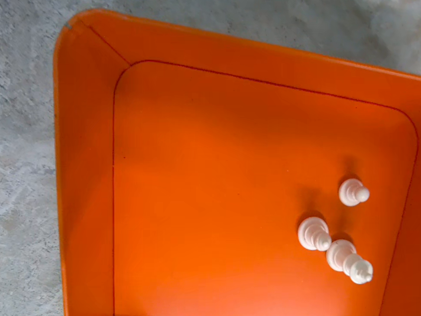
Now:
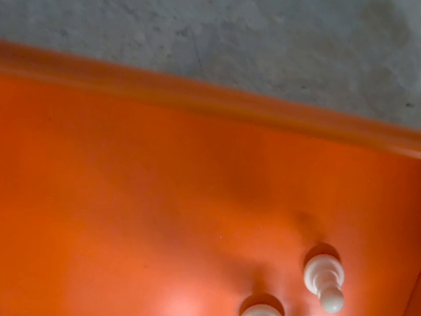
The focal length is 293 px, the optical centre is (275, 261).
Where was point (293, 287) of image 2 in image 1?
[333, 205]
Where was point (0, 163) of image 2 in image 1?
[156, 127]
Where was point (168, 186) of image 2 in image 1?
[258, 138]
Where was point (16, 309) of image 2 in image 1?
[145, 232]
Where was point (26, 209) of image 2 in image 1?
[166, 157]
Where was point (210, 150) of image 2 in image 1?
[284, 115]
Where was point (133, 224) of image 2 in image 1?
[233, 164]
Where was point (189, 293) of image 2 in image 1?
[265, 212]
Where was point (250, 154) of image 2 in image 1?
[306, 118]
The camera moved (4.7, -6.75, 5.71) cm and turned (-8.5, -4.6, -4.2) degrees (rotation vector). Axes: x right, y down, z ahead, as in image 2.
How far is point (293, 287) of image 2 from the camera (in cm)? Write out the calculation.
Same point in image 1: (333, 205)
Lens distortion: small, but non-square pixels can throw off triangulation
Estimated depth ≈ 12.0 cm
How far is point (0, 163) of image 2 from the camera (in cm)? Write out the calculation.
Same point in image 1: (156, 127)
Lens distortion: small, but non-square pixels can throw off triangulation
Estimated depth ≈ 10.1 cm
